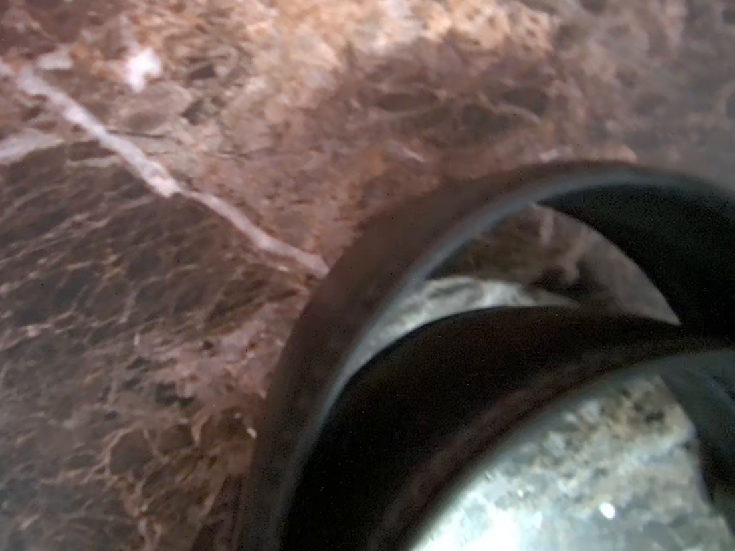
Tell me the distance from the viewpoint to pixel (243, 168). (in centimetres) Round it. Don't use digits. nine centimetres
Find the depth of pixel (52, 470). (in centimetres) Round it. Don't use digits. eight centimetres
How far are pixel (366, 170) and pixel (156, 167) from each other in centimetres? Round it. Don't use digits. five centimetres
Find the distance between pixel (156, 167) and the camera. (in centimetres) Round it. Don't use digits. nine centimetres
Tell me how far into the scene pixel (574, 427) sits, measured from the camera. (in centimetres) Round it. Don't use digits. twelve centimetres
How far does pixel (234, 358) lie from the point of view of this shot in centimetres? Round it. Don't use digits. nine centimetres
